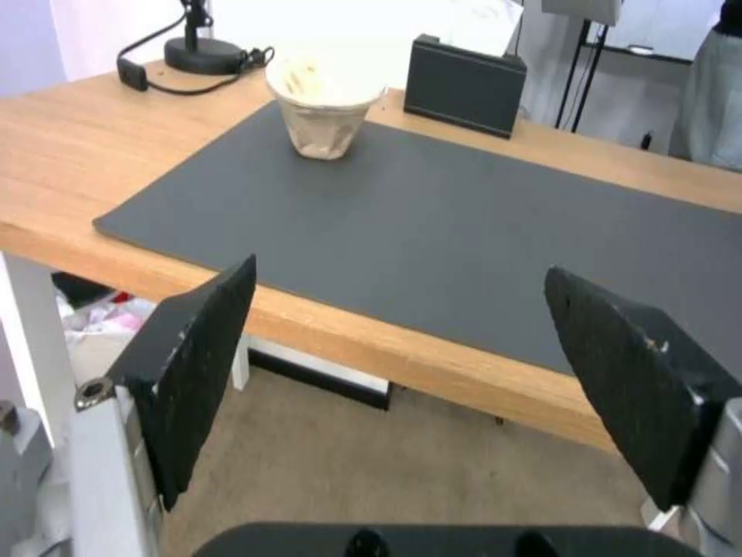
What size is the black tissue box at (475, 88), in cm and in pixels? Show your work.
Real span ≈ 19.2 cm
Endpoints: (408, 72), (519, 99)
Apparent span = √((519 − 408)² + (99 − 72)²) = 114 px
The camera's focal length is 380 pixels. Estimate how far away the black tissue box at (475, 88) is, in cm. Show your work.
Depth = focal length × real span / apparent span = 380 × 19.2 / 114 = 64.0 cm
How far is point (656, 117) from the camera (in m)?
2.606
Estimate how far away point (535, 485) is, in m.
1.212
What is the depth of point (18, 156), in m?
0.343
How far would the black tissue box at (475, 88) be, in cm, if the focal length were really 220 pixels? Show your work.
Depth = focal length × real span / apparent span = 220 × 19.2 / 114 = 37.1 cm
